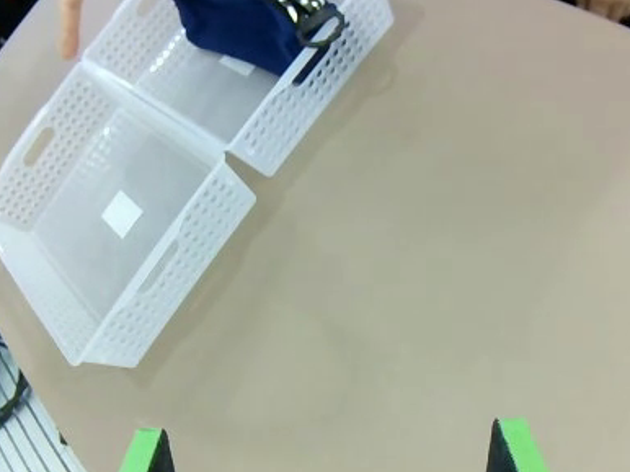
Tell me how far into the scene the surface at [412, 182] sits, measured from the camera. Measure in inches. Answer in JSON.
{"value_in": 18.3}
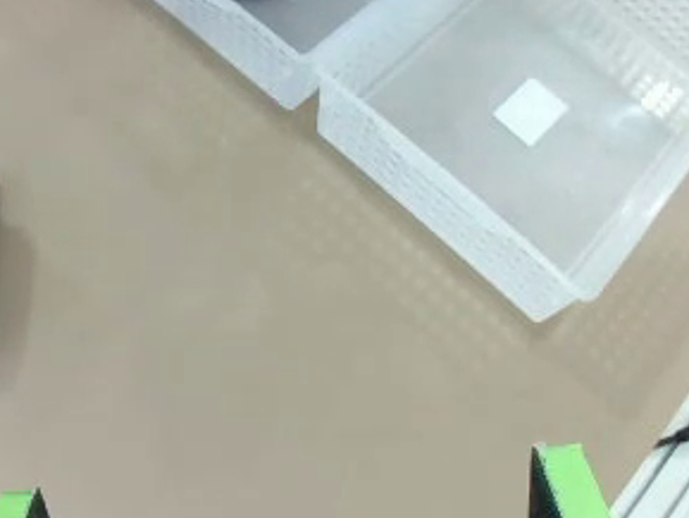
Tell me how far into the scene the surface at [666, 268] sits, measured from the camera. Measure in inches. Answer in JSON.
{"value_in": 22.9}
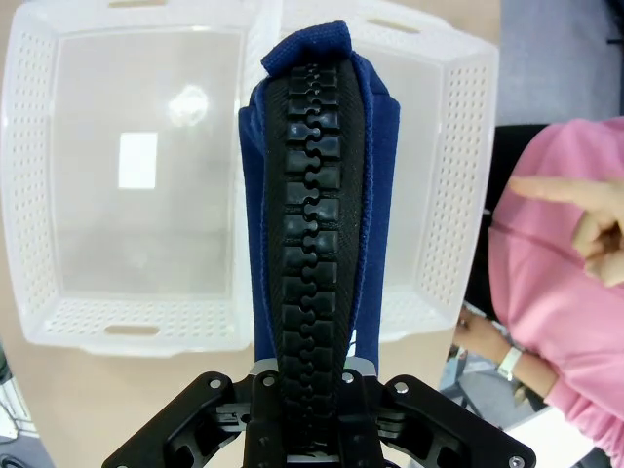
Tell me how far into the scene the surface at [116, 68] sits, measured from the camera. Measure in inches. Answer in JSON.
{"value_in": 10.3}
